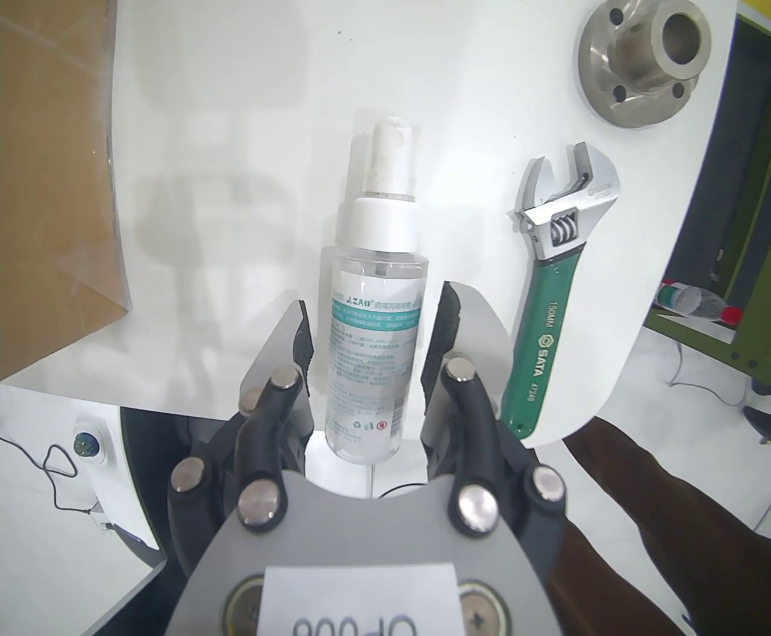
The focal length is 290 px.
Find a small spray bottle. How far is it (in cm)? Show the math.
Location: (378, 277)
Opposite edges: (332, 284), (422, 297)
Apparent size = sqrt((422 - 332)^2 + (297 - 284)^2) = 91 px
Real size ≈ 3.4 cm
Distance from the camera = focal length * real size / apparent size = 290 * 3.4 / 91 = 10.8 cm
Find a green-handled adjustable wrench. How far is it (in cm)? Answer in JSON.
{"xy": [558, 221], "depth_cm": 12.5}
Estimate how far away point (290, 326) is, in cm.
10.8
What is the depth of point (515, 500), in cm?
6.3
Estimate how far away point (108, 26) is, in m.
0.102
